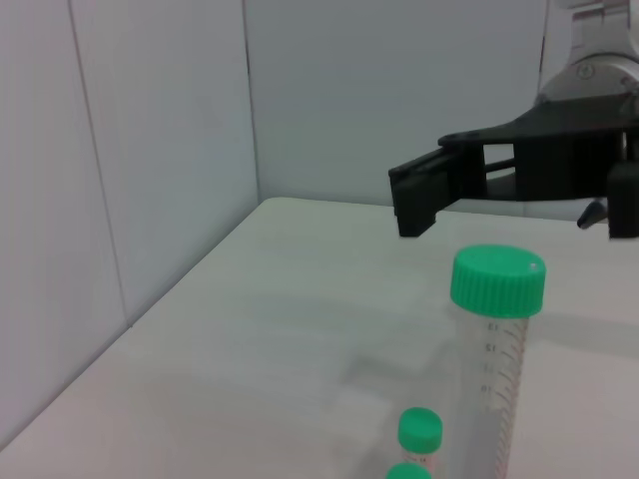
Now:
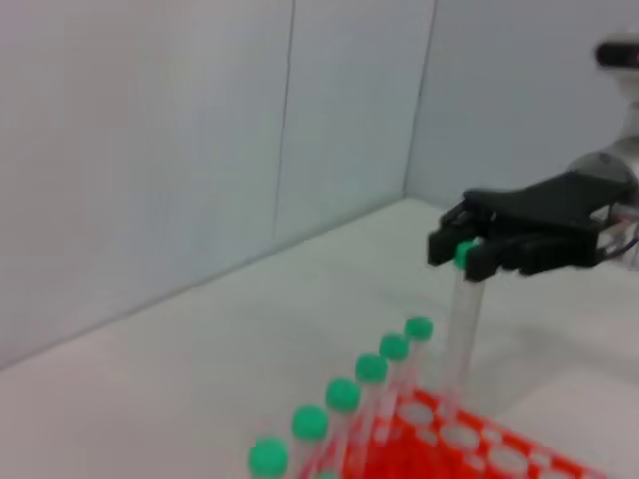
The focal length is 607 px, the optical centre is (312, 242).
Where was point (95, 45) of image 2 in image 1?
out of view
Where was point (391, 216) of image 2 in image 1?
[258, 227]
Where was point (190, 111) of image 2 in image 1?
out of view
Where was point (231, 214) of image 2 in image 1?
[53, 299]
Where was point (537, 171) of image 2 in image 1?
[403, 136]
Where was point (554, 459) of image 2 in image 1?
out of view
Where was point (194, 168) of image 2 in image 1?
out of view
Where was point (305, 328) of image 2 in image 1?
[213, 434]
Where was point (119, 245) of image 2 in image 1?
out of view
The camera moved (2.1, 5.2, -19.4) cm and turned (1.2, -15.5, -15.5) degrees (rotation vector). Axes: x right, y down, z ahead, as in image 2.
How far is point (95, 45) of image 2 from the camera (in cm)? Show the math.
Same point in image 1: out of view, so can't triangulate
Estimated depth ≈ 50.8 cm
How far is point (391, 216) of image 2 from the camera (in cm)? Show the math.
Same point in image 1: (258, 227)
Lens distortion: small
Without the rotation = (258, 227) rotated by (-1.2, 15.5, 15.5) degrees = (426, 248)
Parallax in x = 426 - 391 = 35 px
Pixels from centre = 426 - 312 = 114 px
Depth = (focal length · move right - pixels from centre · move ahead) / parallax = (607 · 2.1 - 114 · (-19.4)) / 35 = (1274.7 - (-2211.6)) / 35 = 3486.3 / 35 = 99.6 cm
